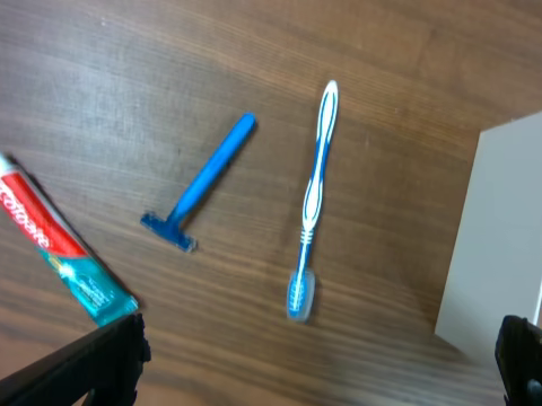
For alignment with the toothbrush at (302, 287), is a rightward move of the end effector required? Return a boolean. false
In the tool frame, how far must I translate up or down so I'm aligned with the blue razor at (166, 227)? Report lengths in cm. You'd move 5.8 centimetres down.
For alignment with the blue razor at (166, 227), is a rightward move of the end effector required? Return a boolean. false
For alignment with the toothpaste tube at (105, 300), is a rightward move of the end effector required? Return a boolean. false
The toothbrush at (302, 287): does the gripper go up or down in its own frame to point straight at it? Shift down.
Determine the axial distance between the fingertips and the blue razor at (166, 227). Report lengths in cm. I'd say 15.7 centimetres.
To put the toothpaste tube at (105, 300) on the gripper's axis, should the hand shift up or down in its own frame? It's down in the gripper's frame.
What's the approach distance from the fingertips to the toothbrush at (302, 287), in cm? 14.7 centimetres in the pointing direction.
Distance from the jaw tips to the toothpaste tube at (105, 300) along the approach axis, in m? About 0.129 metres, forward only.
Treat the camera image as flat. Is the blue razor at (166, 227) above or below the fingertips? In the camera image, the blue razor at (166, 227) is above the fingertips.
